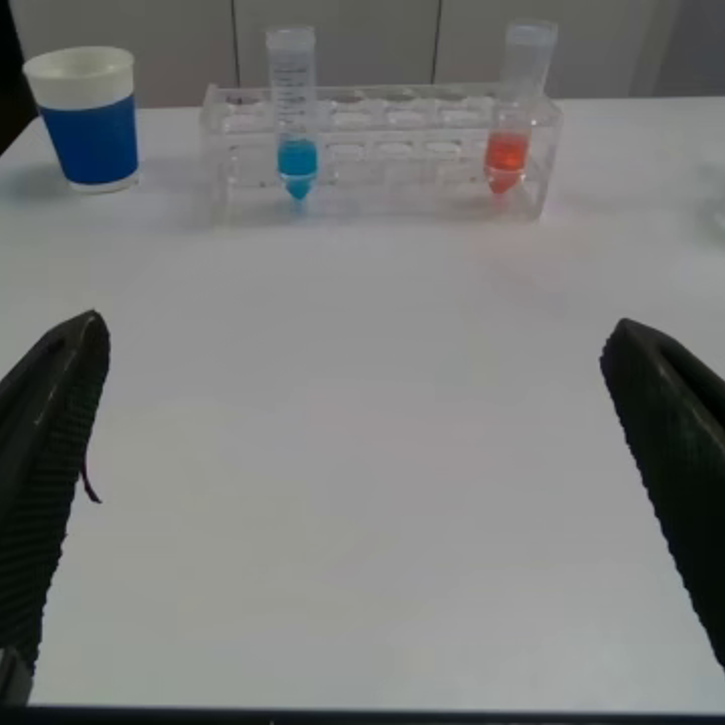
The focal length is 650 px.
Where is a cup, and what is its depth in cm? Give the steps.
Location: (89, 99)
Endpoints: (76, 49), (85, 190)
Apparent size = √((85 - 76)² + (190 - 49)²) = 141 px
Physical size ≈ 10.5 cm
Depth = focal length × physical size / apparent size = 650 × 10.5 / 141 = 48.4 cm
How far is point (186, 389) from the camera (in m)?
0.336
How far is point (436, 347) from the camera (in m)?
0.357
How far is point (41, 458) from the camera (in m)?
0.088
